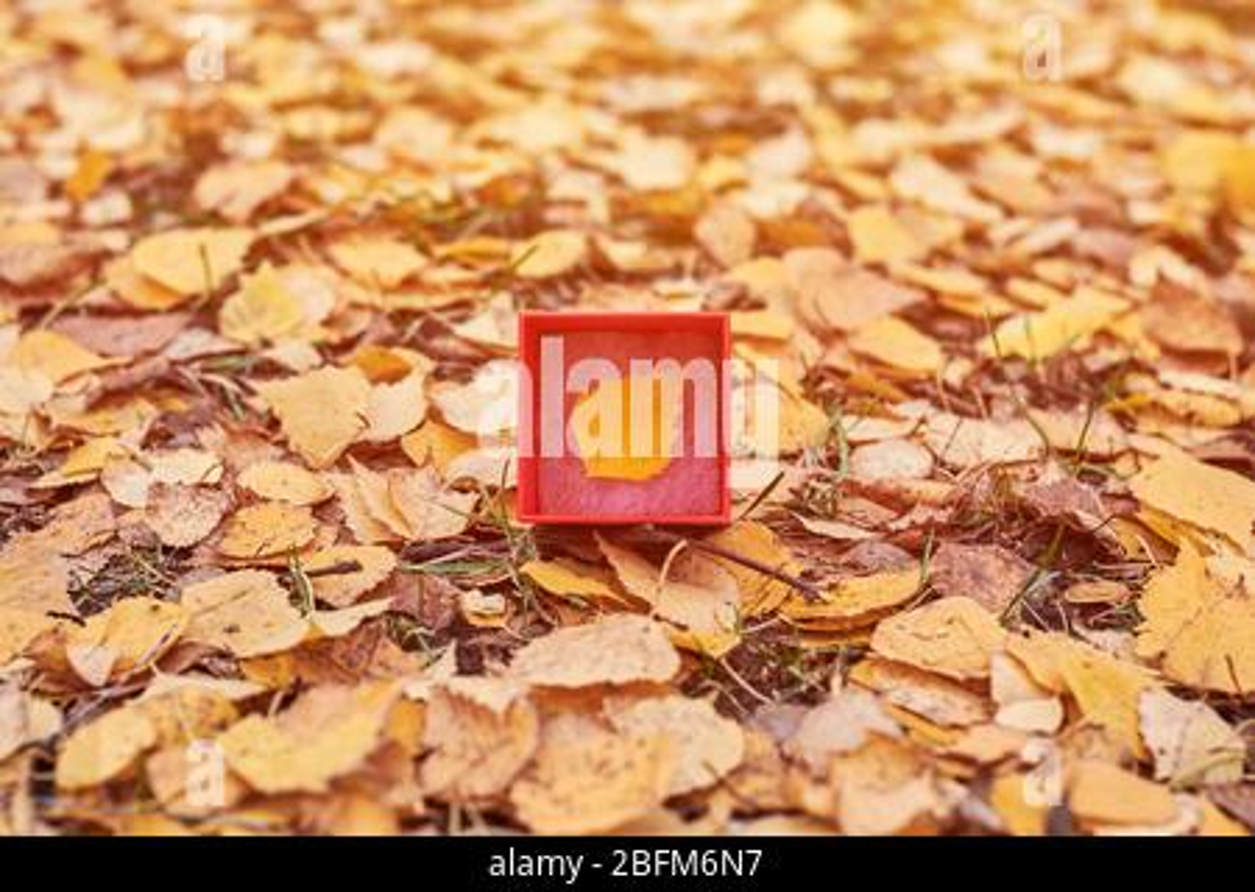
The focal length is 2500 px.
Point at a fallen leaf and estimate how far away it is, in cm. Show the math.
Pixel: (598, 656)
Edges: (511, 664), (673, 648)
Apparent size = √((673 - 511)² + (664 - 648)²) = 163 px
True size ≈ 6.0 cm
Depth = focal length × true size / apparent size = 2500 × 6.0 / 163 = 92.0 cm
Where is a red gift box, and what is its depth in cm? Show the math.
Pixel: (623, 355)
Edges: (617, 313), (628, 522)
Apparent size = √((628 - 617)² + (522 - 313)²) = 209 px
True size ≈ 8.3 cm
Depth = focal length × true size / apparent size = 2500 × 8.3 / 209 = 99.3 cm
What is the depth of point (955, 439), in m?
1.087
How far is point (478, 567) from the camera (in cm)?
99.3
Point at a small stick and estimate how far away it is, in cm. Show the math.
Pixel: (732, 558)
Edges: (642, 528), (821, 592)
Apparent size = √((821 - 642)² + (592 - 528)²) = 190 px
True size ≈ 7.5 cm
Depth = focal length × true size / apparent size = 2500 × 7.5 / 190 = 98.7 cm
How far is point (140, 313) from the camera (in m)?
1.179
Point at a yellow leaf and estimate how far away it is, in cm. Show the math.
Pixel: (857, 600)
Edges: (787, 617), (918, 581)
Apparent size = √((918 - 787)² + (617 - 581)²) = 136 px
True size ≈ 5.3 cm
Depth = focal length × true size / apparent size = 2500 × 5.3 / 136 = 97.4 cm
